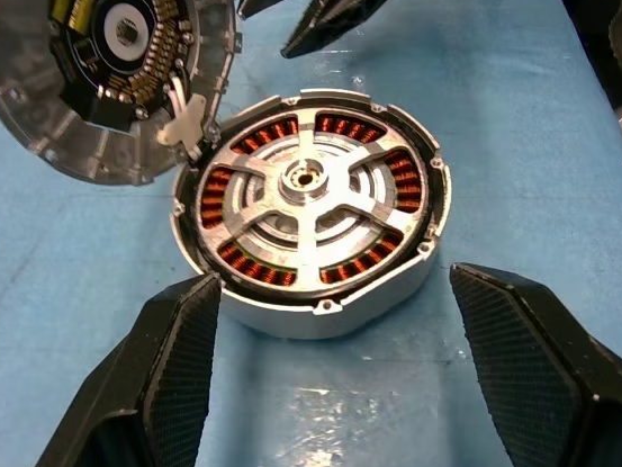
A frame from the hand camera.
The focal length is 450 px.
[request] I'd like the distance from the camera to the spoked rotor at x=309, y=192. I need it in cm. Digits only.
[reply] 14.3
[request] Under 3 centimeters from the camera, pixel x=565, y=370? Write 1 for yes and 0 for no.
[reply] 0
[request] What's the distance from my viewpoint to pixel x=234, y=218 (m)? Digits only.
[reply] 0.146
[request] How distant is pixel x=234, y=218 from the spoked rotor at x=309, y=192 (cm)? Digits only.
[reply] 2.6
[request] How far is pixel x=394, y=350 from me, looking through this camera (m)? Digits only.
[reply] 0.150
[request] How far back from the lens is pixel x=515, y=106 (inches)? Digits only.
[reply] 8.0
